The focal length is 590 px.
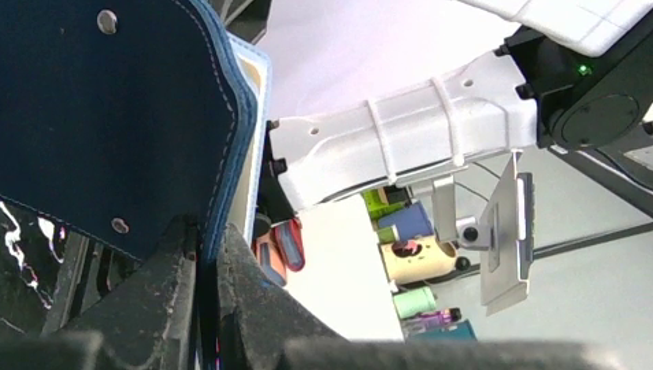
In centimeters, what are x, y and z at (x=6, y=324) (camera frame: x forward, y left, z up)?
(30.5, 17.7, -7.8)

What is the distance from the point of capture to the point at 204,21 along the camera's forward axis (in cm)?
11.9

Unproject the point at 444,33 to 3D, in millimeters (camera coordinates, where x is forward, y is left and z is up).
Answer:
(779, -145, 192)

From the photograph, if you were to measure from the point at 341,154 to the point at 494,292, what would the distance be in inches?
24.02

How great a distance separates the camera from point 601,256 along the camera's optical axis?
10.597ft

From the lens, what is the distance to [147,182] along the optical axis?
157 mm

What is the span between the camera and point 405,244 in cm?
317.7

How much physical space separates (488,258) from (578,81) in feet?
2.138

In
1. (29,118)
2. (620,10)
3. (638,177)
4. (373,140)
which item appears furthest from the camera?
(638,177)

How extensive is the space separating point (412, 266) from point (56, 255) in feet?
9.330

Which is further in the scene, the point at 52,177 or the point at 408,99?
the point at 408,99

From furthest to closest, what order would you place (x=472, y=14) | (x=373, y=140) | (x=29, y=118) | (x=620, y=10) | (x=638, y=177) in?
1. (x=638, y=177)
2. (x=472, y=14)
3. (x=373, y=140)
4. (x=620, y=10)
5. (x=29, y=118)

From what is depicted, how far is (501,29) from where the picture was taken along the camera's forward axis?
31.02 inches

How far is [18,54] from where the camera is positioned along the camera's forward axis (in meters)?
0.159

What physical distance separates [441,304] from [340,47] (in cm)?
258.4

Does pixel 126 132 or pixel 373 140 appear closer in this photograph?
pixel 126 132

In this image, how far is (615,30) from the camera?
0.409m

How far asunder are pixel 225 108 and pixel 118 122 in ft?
0.159

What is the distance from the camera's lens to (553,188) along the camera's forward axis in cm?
344.0

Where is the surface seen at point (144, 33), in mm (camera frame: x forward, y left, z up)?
(135, 43, 36)

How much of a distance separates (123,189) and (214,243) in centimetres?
5.1

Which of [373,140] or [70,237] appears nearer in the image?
[70,237]

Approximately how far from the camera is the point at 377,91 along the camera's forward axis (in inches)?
32.45
